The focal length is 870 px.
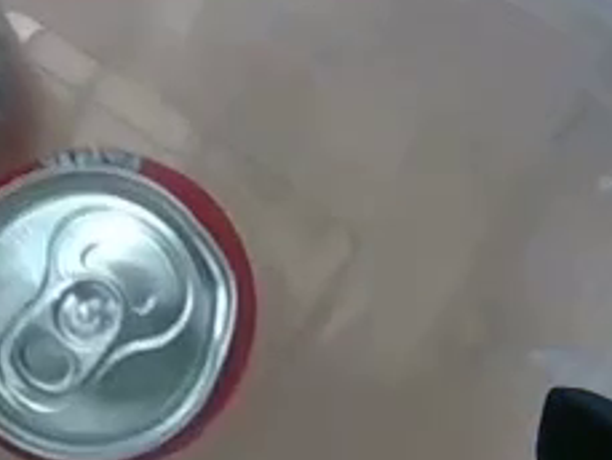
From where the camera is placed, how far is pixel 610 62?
1.013 feet

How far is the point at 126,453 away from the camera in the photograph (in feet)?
0.51

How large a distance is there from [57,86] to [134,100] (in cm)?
2.6

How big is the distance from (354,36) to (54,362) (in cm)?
17.4

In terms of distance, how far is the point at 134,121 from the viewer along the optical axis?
27.8cm

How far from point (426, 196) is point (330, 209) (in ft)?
0.10

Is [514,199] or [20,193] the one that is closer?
[20,193]

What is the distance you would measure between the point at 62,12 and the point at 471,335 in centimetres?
17.0

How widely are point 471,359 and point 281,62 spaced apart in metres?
0.12

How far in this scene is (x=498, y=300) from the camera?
11.77 inches

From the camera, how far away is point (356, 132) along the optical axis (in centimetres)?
29.2

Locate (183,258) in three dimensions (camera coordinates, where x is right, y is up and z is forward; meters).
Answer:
(-0.023, -0.005, 0.160)

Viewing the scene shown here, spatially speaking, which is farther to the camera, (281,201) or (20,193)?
(281,201)

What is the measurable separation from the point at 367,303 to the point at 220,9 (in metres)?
0.11

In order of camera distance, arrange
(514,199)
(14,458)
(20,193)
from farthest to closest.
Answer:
(514,199) > (14,458) > (20,193)

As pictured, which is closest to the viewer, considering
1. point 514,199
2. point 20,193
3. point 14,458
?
point 20,193

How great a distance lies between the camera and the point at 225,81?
284 millimetres

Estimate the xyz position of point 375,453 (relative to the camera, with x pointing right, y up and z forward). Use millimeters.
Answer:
(21, -73, 290)

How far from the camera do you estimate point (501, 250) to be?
300mm

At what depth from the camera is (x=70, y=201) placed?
15.8cm

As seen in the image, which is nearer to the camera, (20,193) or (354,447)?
(20,193)

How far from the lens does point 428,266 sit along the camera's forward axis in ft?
0.97

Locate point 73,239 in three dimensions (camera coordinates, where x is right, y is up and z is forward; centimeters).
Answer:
(-4.4, -0.2, 15.7)
